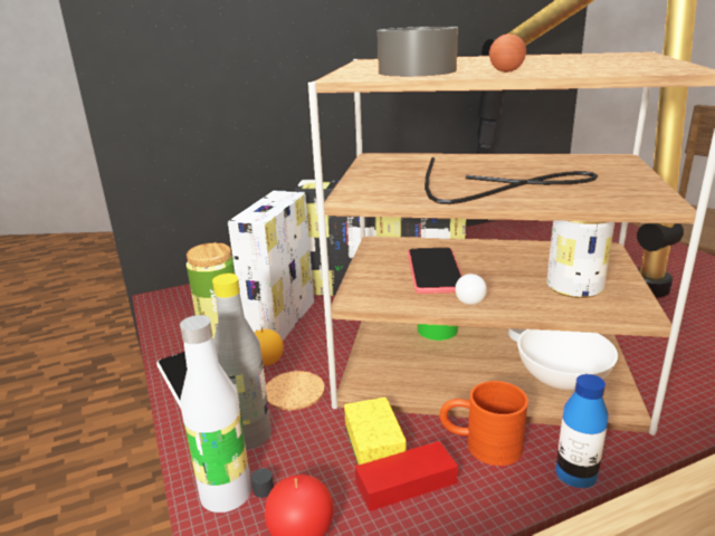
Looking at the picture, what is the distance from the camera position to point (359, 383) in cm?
84.6

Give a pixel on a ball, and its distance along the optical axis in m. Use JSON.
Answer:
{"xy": [470, 289], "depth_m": 0.730}

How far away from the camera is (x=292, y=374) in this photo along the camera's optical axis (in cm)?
88.5

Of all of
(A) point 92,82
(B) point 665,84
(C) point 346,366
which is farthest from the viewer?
(A) point 92,82

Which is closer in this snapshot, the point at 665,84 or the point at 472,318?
the point at 665,84

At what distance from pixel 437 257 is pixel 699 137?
1.853 metres

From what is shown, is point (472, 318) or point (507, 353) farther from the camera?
point (507, 353)

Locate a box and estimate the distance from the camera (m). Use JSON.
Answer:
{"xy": [274, 261], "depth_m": 0.922}

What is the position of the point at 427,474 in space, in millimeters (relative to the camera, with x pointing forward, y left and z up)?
(658, -80, -236)

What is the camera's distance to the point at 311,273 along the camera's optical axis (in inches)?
42.44

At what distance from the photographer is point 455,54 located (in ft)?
2.160

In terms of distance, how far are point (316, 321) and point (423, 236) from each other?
249 mm

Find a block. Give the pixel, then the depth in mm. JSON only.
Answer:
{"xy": [406, 475], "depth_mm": 658}

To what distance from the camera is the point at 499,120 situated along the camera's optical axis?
1440 mm

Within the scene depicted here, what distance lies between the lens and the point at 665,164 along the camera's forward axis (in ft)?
3.246

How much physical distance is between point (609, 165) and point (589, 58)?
0.151 m

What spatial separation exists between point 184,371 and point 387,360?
317mm

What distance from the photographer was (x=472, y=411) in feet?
2.293

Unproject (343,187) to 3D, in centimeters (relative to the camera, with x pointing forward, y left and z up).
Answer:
(76.5, 1.9, 10.8)

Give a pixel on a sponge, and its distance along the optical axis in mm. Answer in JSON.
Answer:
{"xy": [373, 430], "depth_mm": 708}

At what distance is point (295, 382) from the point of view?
0.866 m
